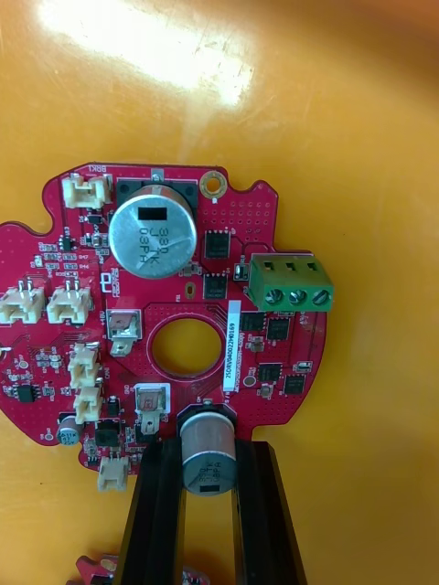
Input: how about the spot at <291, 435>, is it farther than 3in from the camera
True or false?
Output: True.
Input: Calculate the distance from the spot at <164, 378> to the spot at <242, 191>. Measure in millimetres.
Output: 54mm.
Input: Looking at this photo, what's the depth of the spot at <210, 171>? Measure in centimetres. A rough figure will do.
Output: 8cm.
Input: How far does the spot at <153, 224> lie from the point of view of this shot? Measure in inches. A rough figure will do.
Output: 3in.
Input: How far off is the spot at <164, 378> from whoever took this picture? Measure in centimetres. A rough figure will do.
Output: 10cm.
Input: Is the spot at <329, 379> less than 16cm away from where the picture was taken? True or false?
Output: True.
